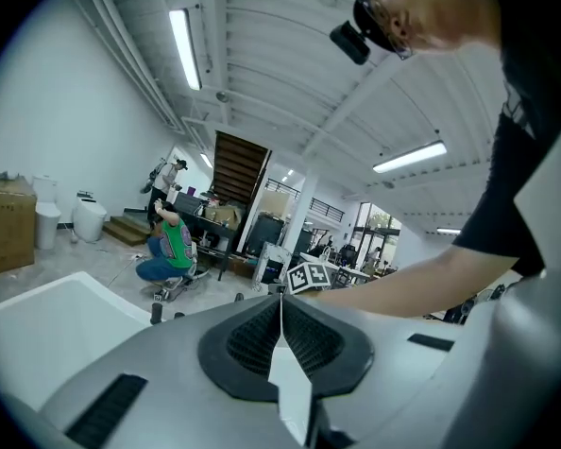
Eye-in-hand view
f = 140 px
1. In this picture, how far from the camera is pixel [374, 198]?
337 cm
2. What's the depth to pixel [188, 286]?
156 cm
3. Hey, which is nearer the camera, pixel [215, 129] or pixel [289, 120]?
Pixel [289, 120]
